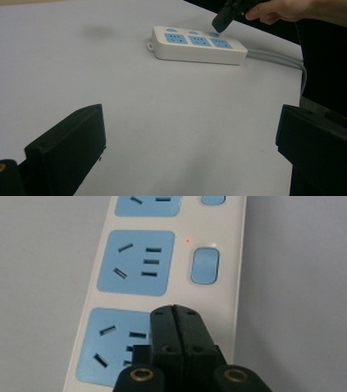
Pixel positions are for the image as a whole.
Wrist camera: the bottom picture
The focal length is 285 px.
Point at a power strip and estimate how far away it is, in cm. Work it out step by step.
Location: (180, 223)
Opposite edges: (94, 267), (238, 302)
Span in pixels = √((238 - 94)² + (302 - 267)²) = 148 px
Actual span ≈ 6.9 cm
Distance from the camera = focal length · actual span / span in pixels = 285 · 6.9 / 148 = 13.3 cm
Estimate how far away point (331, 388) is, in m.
0.125
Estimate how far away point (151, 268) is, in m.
0.133
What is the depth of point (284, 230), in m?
0.155
